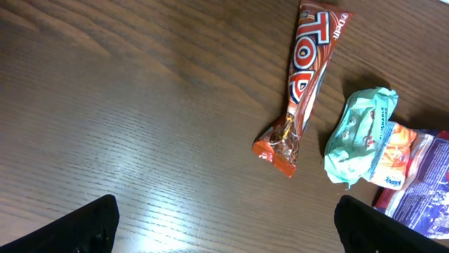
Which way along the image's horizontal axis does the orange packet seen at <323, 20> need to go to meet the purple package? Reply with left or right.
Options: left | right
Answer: right
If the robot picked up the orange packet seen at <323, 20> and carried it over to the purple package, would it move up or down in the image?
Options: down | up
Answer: down
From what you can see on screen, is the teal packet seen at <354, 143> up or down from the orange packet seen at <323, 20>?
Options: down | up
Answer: down
